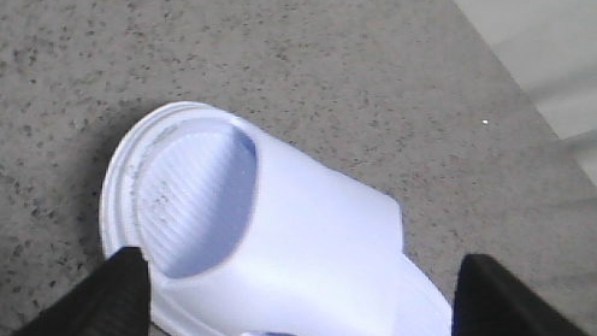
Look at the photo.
(1) How far is the slipper @ x=285, y=280 from the end effector fingertips?
Solution: 11.1 centimeters
